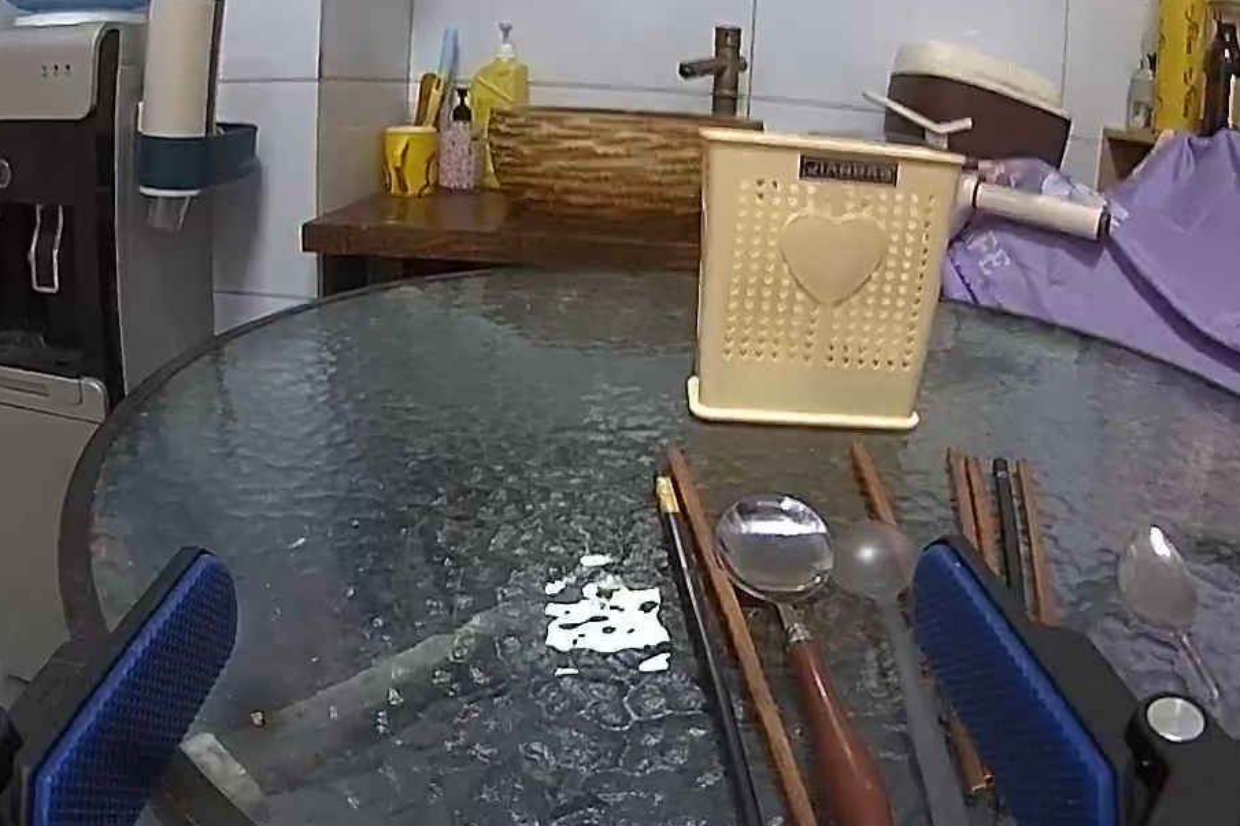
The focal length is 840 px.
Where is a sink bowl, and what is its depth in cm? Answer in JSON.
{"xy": [559, 159], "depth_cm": 103.7}
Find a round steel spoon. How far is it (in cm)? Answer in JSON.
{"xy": [772, 543], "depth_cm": 29.7}
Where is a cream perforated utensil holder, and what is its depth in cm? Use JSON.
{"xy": [825, 240], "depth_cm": 42.9}
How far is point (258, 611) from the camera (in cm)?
26.8
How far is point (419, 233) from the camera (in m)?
1.033
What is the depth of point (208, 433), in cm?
40.8
